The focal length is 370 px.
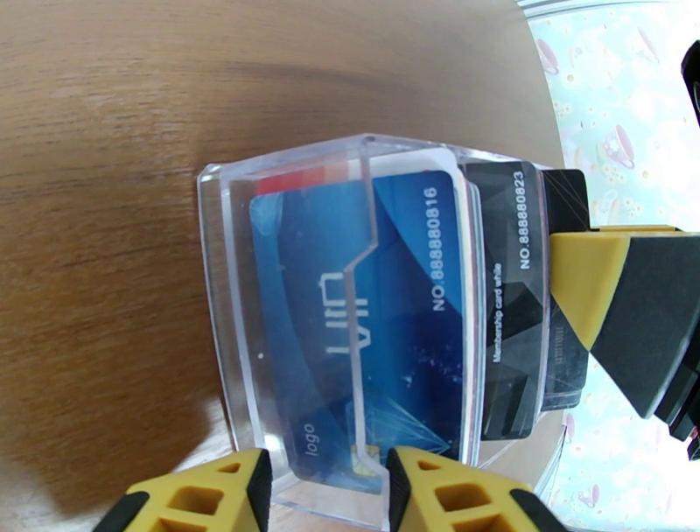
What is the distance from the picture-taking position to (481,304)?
79 millimetres

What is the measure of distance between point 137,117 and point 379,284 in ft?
0.245

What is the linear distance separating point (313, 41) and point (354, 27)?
2.9cm

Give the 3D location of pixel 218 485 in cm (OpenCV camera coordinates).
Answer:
(-2.5, 4.6, 6.8)

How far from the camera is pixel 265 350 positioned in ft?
0.325

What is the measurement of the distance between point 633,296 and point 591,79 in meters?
0.545

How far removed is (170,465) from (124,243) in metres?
0.062

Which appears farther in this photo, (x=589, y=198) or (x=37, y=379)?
(x=589, y=198)

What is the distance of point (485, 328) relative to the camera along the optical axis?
8.8 centimetres

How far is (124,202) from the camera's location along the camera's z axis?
79mm

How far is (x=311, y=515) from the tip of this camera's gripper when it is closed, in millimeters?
56

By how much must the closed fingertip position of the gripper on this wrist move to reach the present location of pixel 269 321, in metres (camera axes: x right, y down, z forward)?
(-0.019, -0.036, 0.006)

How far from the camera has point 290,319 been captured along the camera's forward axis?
3.63 inches

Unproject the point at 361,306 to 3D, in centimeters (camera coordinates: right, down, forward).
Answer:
(0.6, 0.7, 8.2)

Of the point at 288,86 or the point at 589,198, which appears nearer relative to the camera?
the point at 288,86

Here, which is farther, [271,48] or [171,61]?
[271,48]

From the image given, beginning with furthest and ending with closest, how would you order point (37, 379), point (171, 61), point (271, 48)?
1. point (271, 48)
2. point (171, 61)
3. point (37, 379)

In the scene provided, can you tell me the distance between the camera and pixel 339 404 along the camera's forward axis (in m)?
0.089

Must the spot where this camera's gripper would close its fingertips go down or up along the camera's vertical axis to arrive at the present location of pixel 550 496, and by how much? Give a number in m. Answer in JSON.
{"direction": "down", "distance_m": 0.399}

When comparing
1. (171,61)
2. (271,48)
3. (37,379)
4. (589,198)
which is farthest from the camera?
(589,198)

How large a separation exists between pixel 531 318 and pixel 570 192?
49 millimetres

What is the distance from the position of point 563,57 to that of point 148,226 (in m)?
0.626

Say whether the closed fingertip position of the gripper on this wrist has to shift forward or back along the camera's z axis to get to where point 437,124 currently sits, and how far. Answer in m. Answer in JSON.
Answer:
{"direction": "forward", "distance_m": 0.078}

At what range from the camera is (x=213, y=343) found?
0.317ft

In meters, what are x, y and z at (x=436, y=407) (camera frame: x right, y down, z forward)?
(0.024, 0.031, 0.080)

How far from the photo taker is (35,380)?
0.062 m

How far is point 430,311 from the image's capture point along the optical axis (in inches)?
3.01
